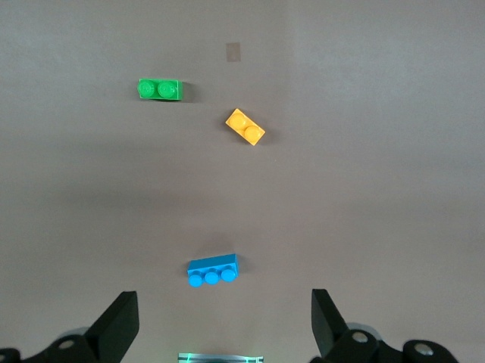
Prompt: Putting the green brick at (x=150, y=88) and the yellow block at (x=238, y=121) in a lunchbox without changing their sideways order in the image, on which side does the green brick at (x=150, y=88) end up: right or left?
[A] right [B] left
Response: B

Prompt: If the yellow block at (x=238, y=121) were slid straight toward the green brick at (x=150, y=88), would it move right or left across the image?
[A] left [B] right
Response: A

